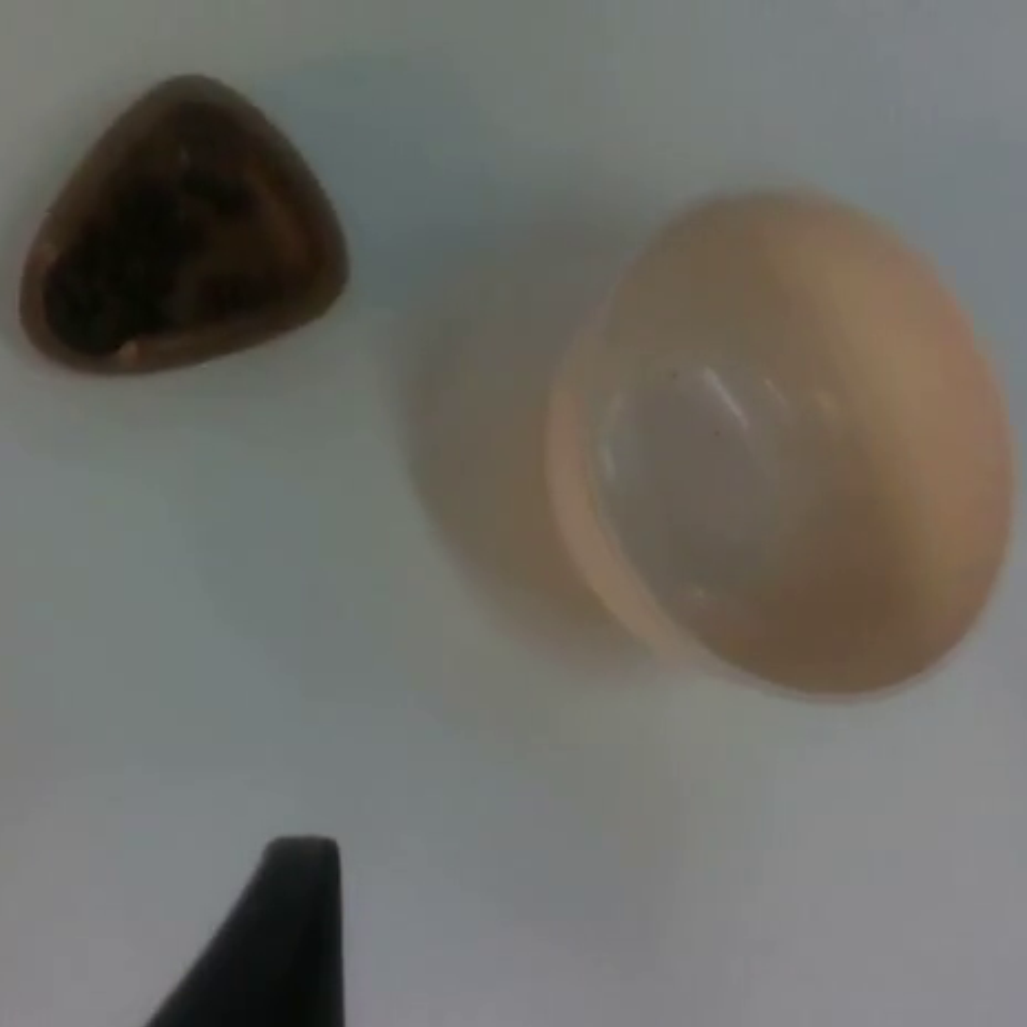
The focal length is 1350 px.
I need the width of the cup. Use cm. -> Maybe 9.0 cm.
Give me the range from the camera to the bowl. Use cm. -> It's 36.4 cm away.
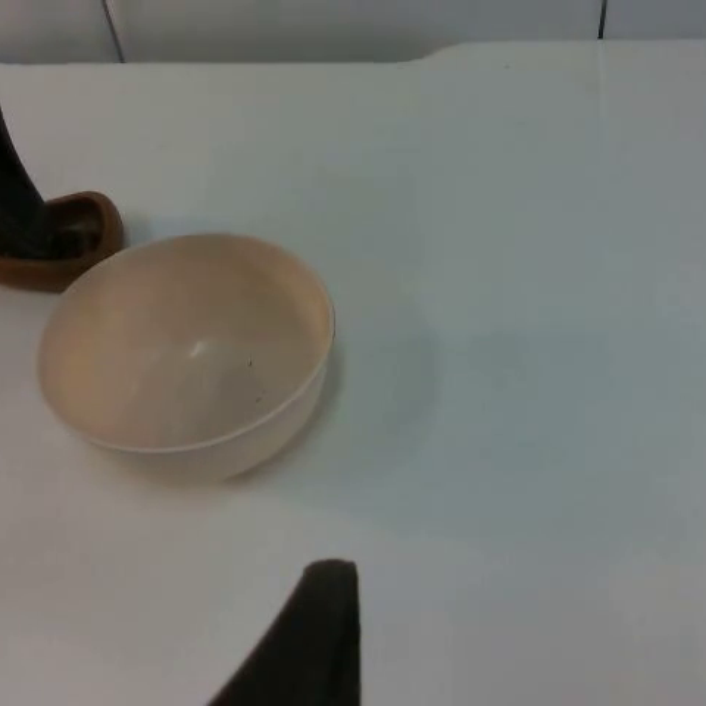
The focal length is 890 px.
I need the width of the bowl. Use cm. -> Maybe 14.4 cm.
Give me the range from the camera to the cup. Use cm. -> It's 57.0 cm away.
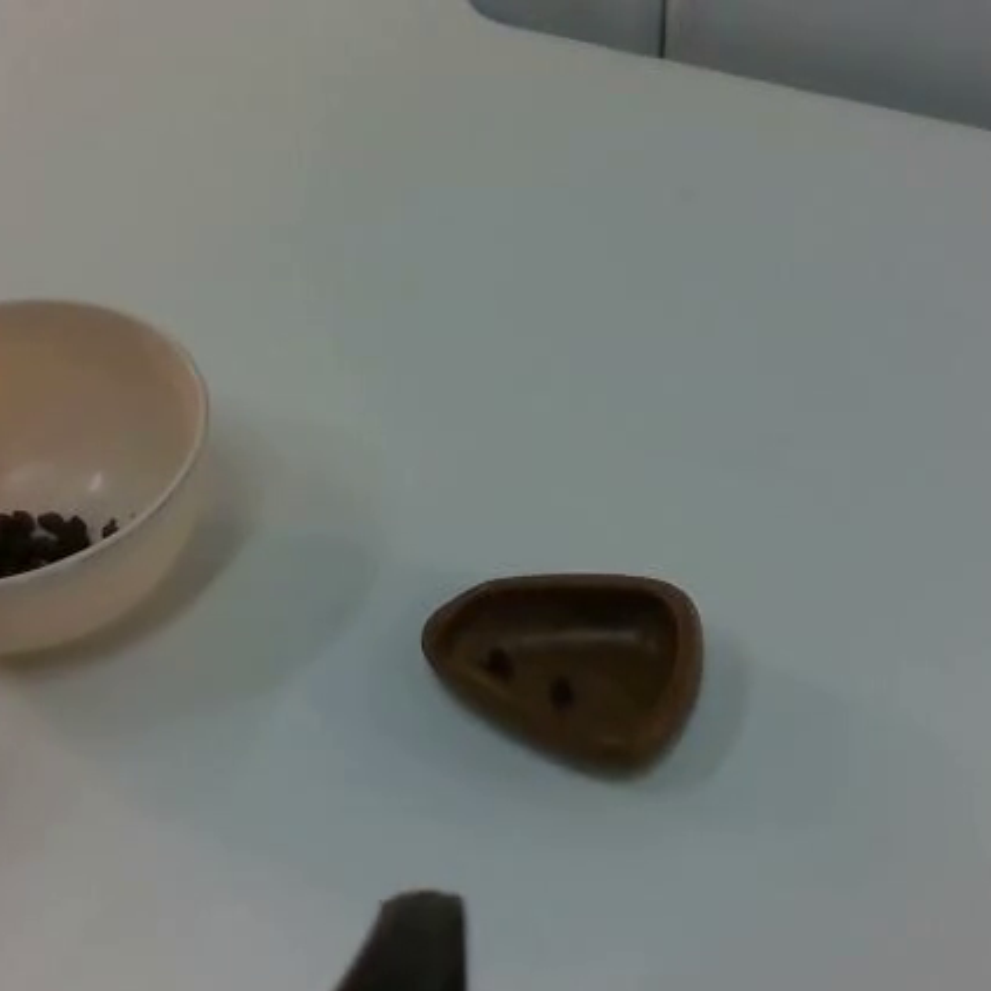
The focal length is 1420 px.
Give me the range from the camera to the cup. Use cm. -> It's 48.5 cm away.
